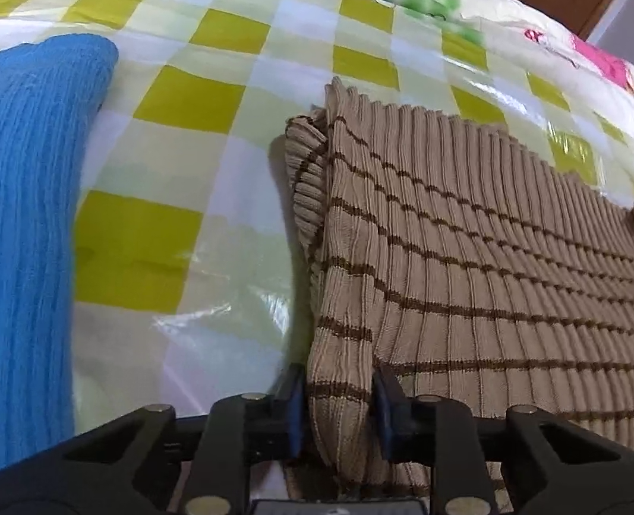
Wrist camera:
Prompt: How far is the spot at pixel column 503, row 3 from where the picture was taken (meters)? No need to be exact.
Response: 0.68 m

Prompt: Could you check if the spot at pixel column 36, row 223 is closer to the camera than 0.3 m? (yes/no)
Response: yes

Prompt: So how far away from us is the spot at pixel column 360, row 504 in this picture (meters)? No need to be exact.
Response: 0.06 m

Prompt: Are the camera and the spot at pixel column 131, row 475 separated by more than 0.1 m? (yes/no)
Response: no

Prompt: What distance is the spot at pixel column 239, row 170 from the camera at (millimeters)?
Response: 214 mm

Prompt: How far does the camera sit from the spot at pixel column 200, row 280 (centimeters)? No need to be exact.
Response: 17 cm

